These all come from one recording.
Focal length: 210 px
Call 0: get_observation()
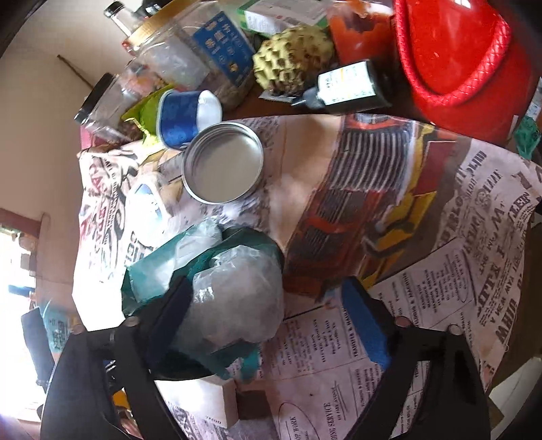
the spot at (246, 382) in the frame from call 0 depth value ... 13.4 centimeters.
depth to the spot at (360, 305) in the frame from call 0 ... 8.1 centimeters.
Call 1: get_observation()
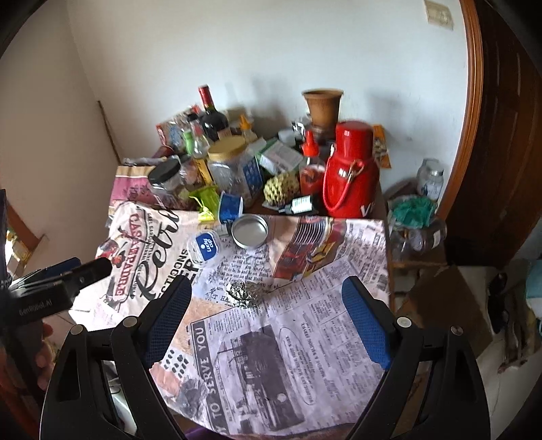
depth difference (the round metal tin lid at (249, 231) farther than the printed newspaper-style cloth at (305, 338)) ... 15.4 centimeters.
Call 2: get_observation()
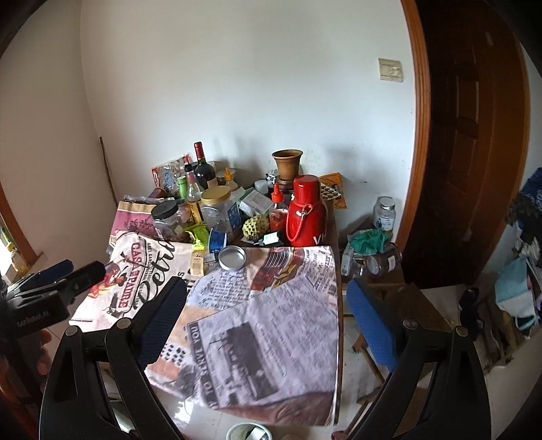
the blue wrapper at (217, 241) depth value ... 57.3 centimeters.
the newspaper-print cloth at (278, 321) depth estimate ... 40.2 centimeters.
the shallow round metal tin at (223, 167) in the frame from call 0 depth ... 17.8 centimeters.
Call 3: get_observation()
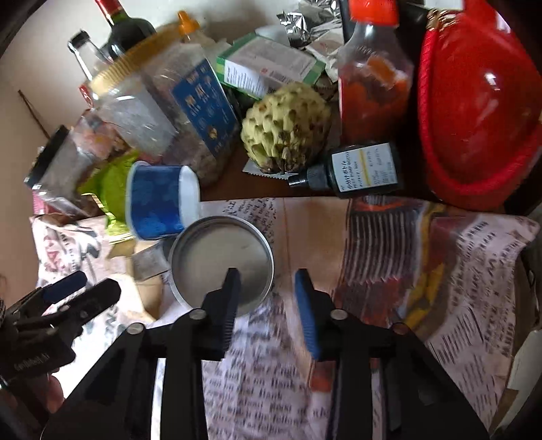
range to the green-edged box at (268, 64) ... 18.4 centimeters.
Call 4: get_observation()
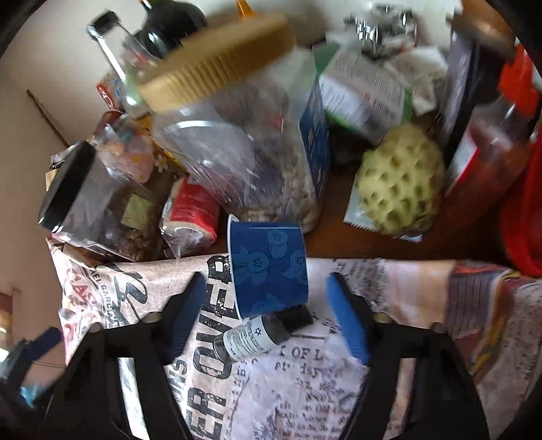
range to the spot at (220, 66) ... 7.2 centimeters.
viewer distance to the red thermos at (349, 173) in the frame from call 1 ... 30.4 centimeters.
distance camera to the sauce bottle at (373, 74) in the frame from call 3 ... 10.1 centimeters.
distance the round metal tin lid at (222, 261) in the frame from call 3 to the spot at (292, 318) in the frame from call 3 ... 6.5 centimeters.
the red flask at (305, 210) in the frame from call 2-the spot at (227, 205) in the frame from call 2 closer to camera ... The red flask at (305, 210) in the frame from call 2.
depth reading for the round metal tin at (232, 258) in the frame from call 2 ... 56.2 centimeters.
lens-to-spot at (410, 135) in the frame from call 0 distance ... 11.9 centimeters.
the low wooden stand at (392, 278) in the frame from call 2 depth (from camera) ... 72.6 centimeters.
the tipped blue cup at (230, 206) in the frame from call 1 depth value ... 43.9 centimeters.
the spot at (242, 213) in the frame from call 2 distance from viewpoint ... 70.4 centimeters.
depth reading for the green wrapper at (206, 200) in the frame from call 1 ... 46.1 centimeters.
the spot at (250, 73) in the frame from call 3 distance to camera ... 18.2 centimeters.
